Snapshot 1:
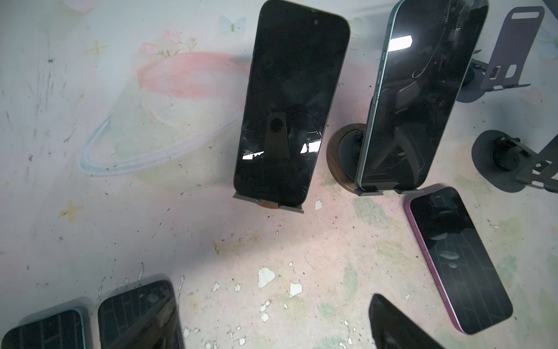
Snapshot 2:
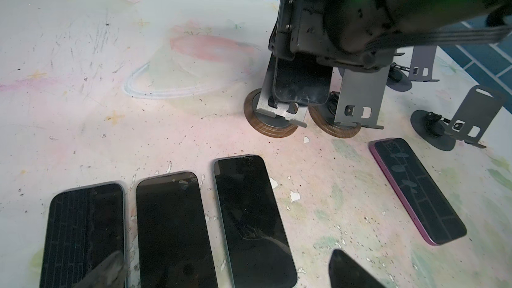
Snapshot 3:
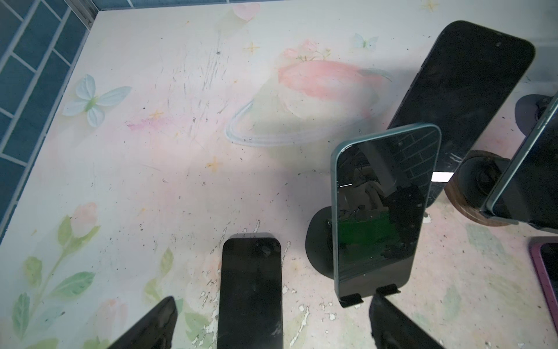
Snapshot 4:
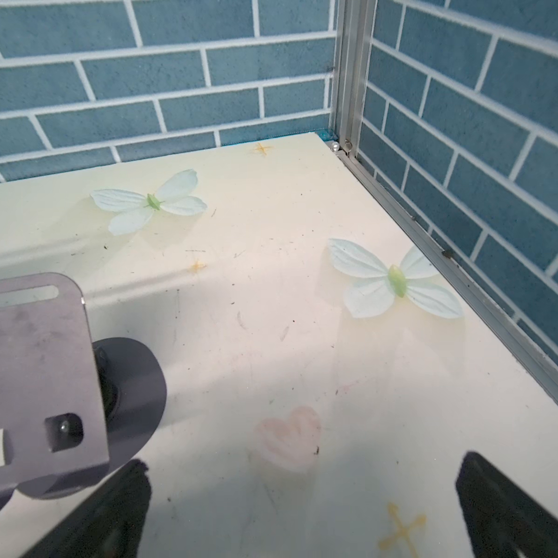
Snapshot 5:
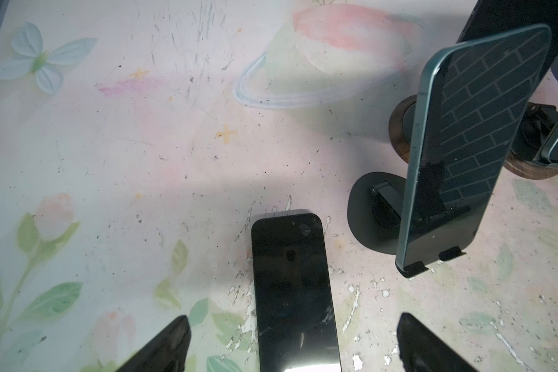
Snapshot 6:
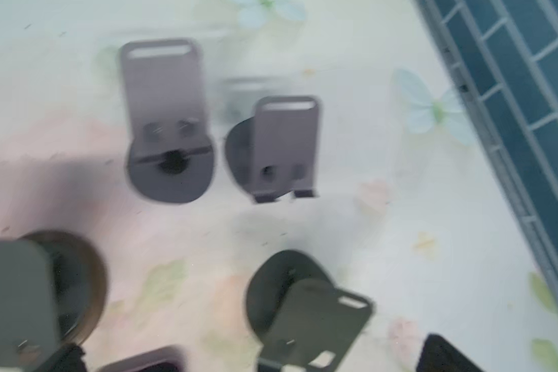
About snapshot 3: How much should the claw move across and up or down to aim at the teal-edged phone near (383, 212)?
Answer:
3 inches to the right, 0 inches up
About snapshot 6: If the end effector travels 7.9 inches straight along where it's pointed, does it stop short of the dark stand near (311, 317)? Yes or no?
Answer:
No
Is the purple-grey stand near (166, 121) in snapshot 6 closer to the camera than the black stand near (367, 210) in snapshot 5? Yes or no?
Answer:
No
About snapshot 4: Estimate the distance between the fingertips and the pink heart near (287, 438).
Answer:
3 inches
